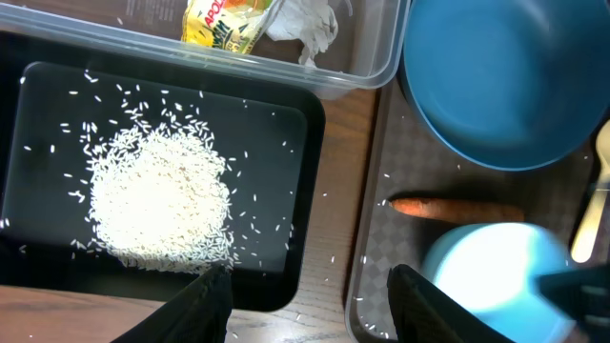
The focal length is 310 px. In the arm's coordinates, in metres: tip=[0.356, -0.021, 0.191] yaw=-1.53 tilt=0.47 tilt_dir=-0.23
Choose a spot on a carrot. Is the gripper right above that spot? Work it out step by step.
Carrot: pixel (454, 211)
Spot straight below the gripper: (277, 207)
Offset right in the picture: about 0.165 m
Offset up in the picture: about -0.002 m
Picture right, in the arm's axes = (cos(yaw), sin(yaw)) = (cos(-1.53), sin(-1.53)) = (0.041, -0.999)
Picture up, in the arm's axes = (-sin(yaw), cos(yaw)) = (0.999, 0.041)
Move = offset right * picture right + offset up * picture up = 0.165 * (0.041, -0.999) + (-0.002) * (0.999, 0.041) = (0.005, -0.165) m
Target = tip + move = (0.356, -0.021) + (0.005, -0.165) = (0.361, -0.186) m
Distance to move = sqrt(0.005^2 + (-0.165)^2) = 0.165 m
Lined up (within 0.02 m)? 0.165 >= 0.02, so no
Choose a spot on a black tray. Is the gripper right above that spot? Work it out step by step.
Black tray: pixel (48, 223)
Spot straight below the gripper: (277, 207)
Offset right in the picture: about -0.199 m
Offset up in the picture: about -0.014 m
Picture right, in the arm's axes = (cos(yaw), sin(yaw)) = (cos(-1.53), sin(-1.53)) = (0.041, -0.999)
Picture up, in the arm's axes = (-sin(yaw), cos(yaw)) = (0.999, 0.041)
Move = offset right * picture right + offset up * picture up = -0.199 * (0.041, -0.999) + (-0.014) * (0.999, 0.041) = (-0.022, 0.198) m
Target = tip + move = (0.356, -0.021) + (-0.022, 0.198) = (0.334, 0.177) m
Distance to move = sqrt((-0.022)^2 + 0.198^2) = 0.199 m
Lined up (within 0.02 m)? 0.199 >= 0.02, so no
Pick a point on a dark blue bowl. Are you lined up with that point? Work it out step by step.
Dark blue bowl: pixel (507, 57)
Spot straight below the gripper: (277, 207)
Offset right in the picture: about 0.230 m
Offset up in the picture: about 0.153 m
Picture right, in the arm's axes = (cos(yaw), sin(yaw)) = (cos(-1.53), sin(-1.53)) = (0.041, -0.999)
Picture up, in the arm's axes = (-sin(yaw), cos(yaw)) = (0.999, 0.041)
Move = offset right * picture right + offset up * picture up = 0.230 * (0.041, -0.999) + 0.153 * (0.999, 0.041) = (0.162, -0.223) m
Target = tip + move = (0.356, -0.021) + (0.162, -0.223) = (0.518, -0.244) m
Distance to move = sqrt(0.162^2 + (-0.223)^2) = 0.276 m
Lined up (within 0.02 m)? 0.276 >= 0.02, so no
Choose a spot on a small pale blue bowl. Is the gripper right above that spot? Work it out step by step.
Small pale blue bowl: pixel (488, 258)
Spot straight below the gripper: (277, 207)
Offset right in the picture: about 0.186 m
Offset up in the picture: about -0.042 m
Picture right, in the arm's axes = (cos(yaw), sin(yaw)) = (cos(-1.53), sin(-1.53)) = (0.041, -0.999)
Picture up, in the arm's axes = (-sin(yaw), cos(yaw)) = (0.999, 0.041)
Move = offset right * picture right + offset up * picture up = 0.186 * (0.041, -0.999) + (-0.042) * (0.999, 0.041) = (-0.034, -0.188) m
Target = tip + move = (0.356, -0.021) + (-0.034, -0.188) = (0.322, -0.209) m
Distance to move = sqrt((-0.034)^2 + (-0.188)^2) = 0.191 m
Lined up (within 0.02 m)? 0.191 >= 0.02, so no
